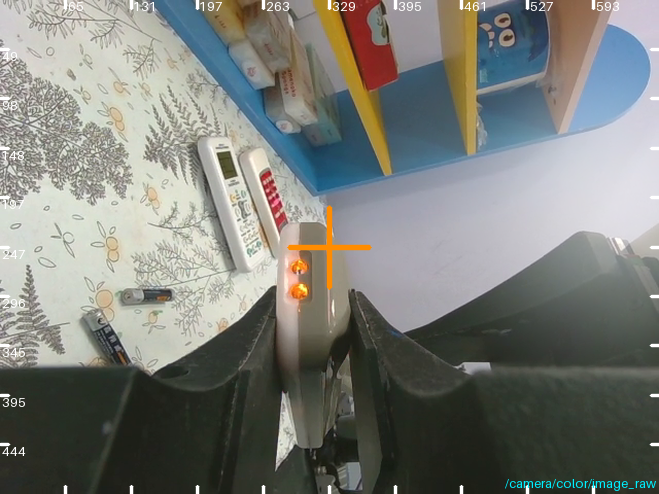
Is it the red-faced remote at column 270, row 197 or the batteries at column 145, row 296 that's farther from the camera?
The red-faced remote.

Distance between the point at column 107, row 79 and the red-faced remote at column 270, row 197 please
9.0 in.

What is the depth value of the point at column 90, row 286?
9.3 in.

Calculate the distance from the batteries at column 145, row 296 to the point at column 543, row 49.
21.5 in.

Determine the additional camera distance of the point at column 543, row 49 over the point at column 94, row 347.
10.9 in.

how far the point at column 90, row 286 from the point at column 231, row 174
7.3 in.

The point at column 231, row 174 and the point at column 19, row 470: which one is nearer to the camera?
The point at column 19, row 470.

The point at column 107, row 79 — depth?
11.1 in.

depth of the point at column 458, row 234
30.7 in.

